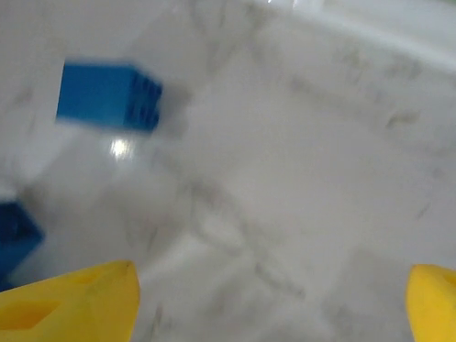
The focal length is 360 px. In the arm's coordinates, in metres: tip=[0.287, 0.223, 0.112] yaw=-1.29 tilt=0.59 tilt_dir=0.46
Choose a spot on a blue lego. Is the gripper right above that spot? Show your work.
Blue lego: at (107, 95)
Where the gripper would land: (296, 238)
Error right in the image ≈ -0.092 m
Error up in the image ≈ 0.072 m
Image right, in the arm's axes = (cos(yaw), sin(yaw)) = (cos(-1.29), sin(-1.29)) = (0.277, -0.961)
Image up, in the arm's axes = (-sin(yaw), cos(yaw)) = (0.961, 0.277)
Move = error right · image right + error up · image up = -0.092 · (0.277, -0.961) + 0.072 · (0.961, 0.277) = (0.044, 0.108) m
Target = tip + move = (0.287, 0.223) + (0.044, 0.108) = (0.331, 0.331) m
Length of the move = √(0.044² + 0.108²) = 0.117 m
Lined up (within 0.02 m)? 0.117 ≥ 0.02, so no
